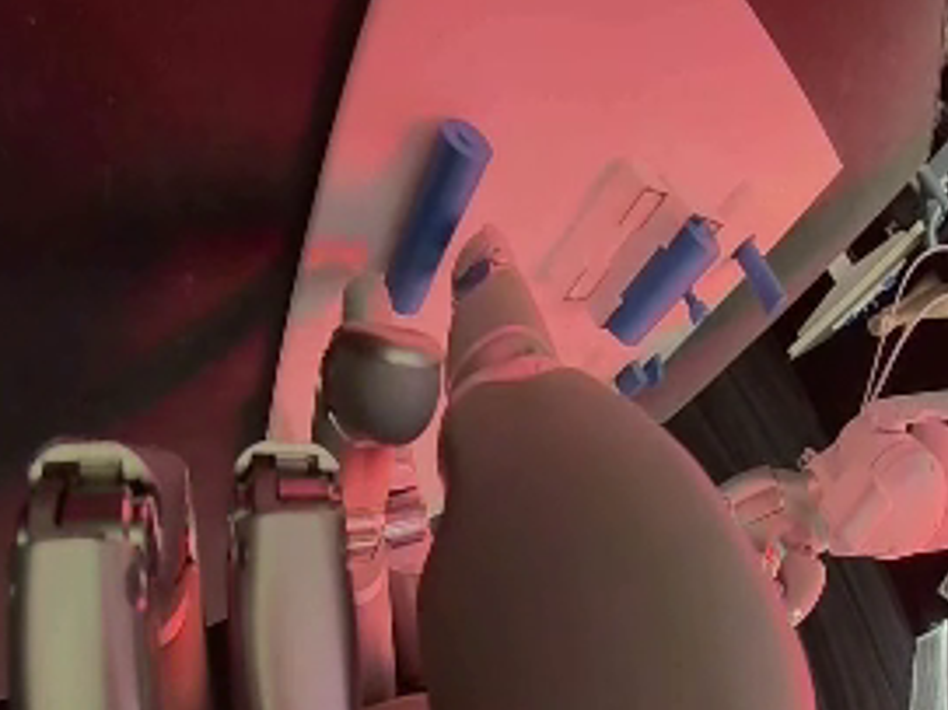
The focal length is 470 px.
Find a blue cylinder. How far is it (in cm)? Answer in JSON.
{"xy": [690, 250], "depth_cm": 18.1}
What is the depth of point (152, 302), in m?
0.11
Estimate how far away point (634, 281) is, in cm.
20.3
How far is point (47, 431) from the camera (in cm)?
11.4
